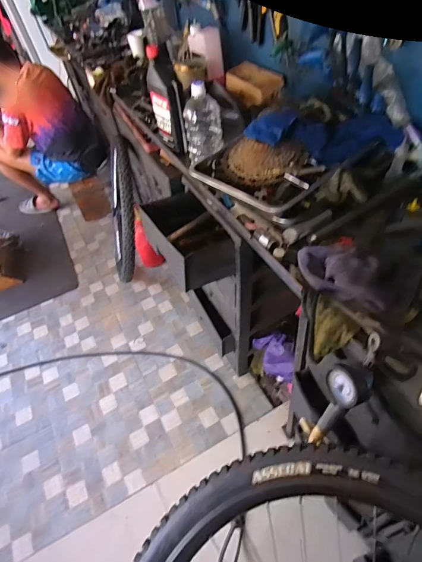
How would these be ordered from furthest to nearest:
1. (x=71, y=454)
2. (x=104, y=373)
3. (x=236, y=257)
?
1. (x=104, y=373)
2. (x=71, y=454)
3. (x=236, y=257)

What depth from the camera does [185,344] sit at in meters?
1.611

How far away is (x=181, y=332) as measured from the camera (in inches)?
64.59

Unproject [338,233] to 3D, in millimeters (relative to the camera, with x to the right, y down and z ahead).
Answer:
(265, -99, 737)

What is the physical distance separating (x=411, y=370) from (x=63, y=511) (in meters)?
1.246

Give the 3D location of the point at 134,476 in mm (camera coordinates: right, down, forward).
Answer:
(-276, 700, 1272)

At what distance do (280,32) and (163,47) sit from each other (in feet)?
2.622

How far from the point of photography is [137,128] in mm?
1283

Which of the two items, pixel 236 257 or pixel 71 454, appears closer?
pixel 236 257

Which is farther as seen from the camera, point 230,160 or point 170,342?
point 170,342

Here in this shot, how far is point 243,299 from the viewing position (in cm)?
108.2

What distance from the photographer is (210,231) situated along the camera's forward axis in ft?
3.625

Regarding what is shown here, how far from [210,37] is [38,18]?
5.072 ft

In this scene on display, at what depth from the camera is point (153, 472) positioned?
127.6 cm

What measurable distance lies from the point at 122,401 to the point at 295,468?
3.344ft

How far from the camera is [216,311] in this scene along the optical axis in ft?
4.411

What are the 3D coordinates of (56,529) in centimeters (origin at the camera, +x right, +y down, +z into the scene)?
(-51.7, 82.9, 118.4)

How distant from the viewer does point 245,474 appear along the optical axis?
626 mm

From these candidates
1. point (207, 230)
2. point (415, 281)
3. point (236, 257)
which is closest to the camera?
point (415, 281)

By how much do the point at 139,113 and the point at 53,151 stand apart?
0.969 m

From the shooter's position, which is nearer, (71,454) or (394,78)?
(394,78)

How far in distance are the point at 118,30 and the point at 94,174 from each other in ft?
2.523

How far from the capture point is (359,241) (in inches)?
27.43
